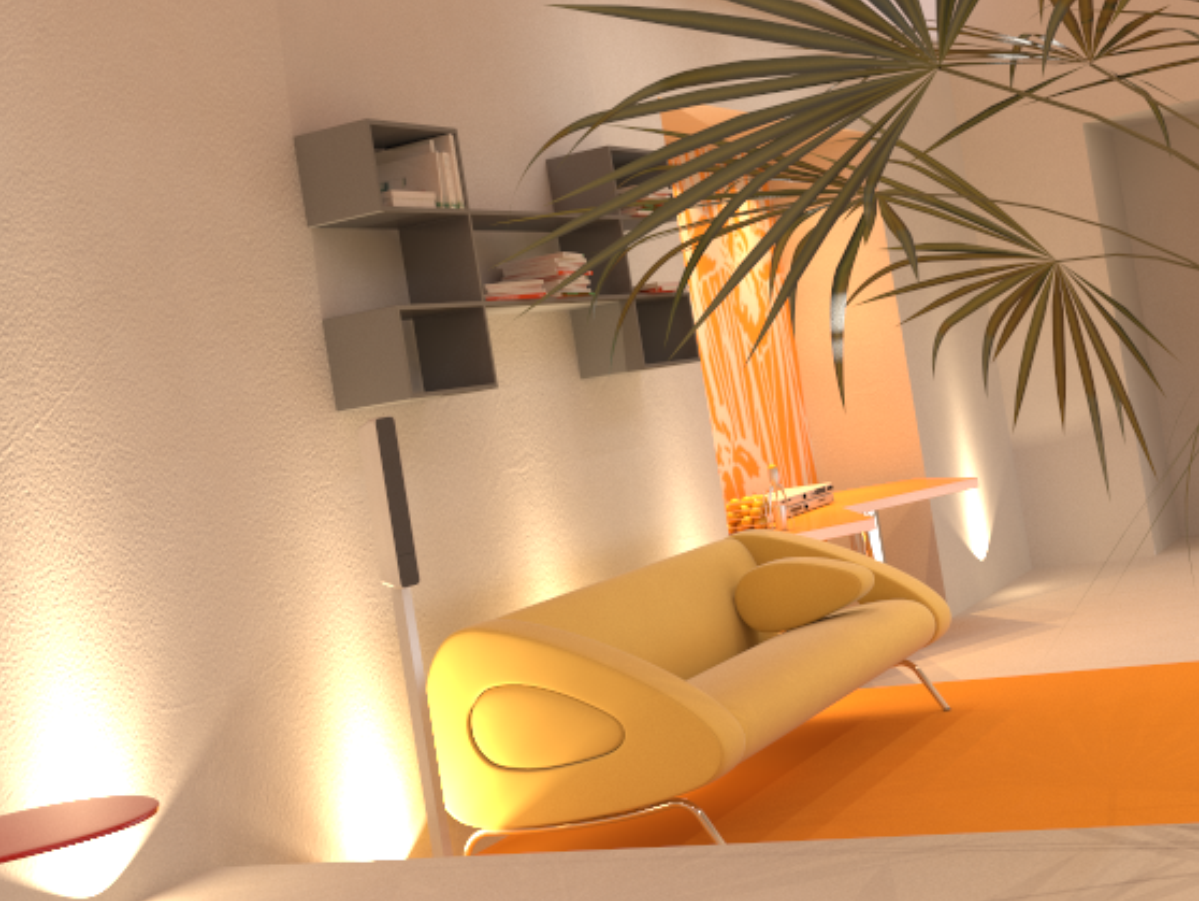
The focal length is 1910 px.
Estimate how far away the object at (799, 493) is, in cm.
912.0
